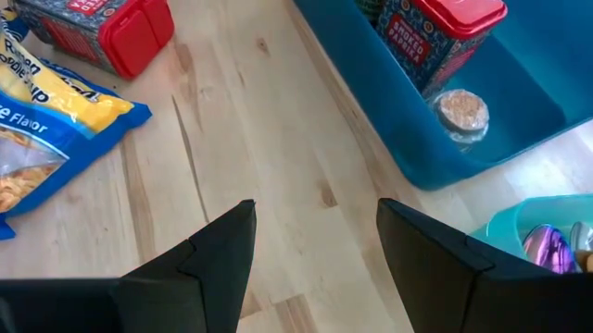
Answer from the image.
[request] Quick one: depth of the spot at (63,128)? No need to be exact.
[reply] Around 18 cm.
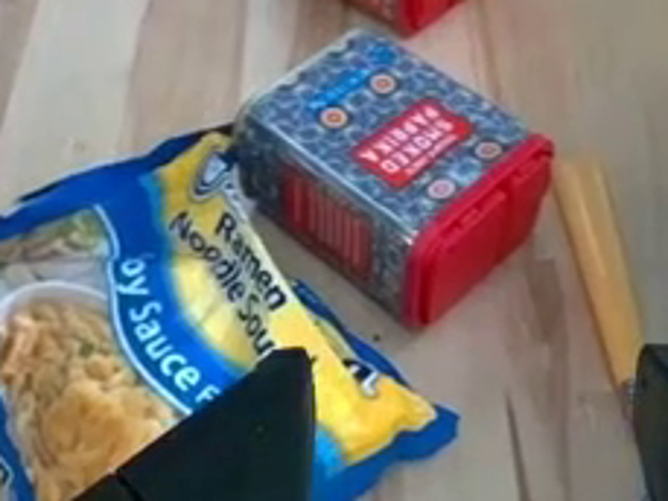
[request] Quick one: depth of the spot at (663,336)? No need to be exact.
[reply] Around 30 cm.
